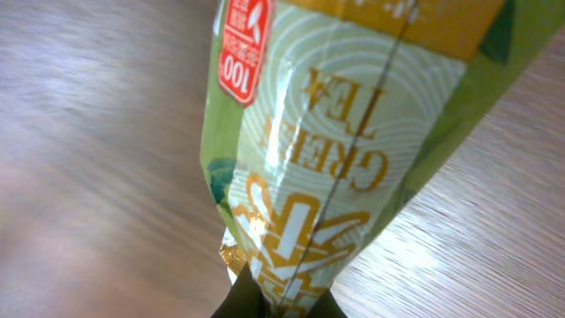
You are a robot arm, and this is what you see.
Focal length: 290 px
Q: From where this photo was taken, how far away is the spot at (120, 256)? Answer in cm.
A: 17.9 cm
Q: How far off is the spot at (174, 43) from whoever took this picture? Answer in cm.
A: 10.0 cm
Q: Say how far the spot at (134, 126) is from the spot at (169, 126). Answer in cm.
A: 1.7 cm
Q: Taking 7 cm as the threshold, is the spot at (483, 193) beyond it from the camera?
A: yes
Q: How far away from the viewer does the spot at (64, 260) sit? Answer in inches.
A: 7.9 in
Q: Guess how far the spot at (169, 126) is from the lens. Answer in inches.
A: 4.7 in
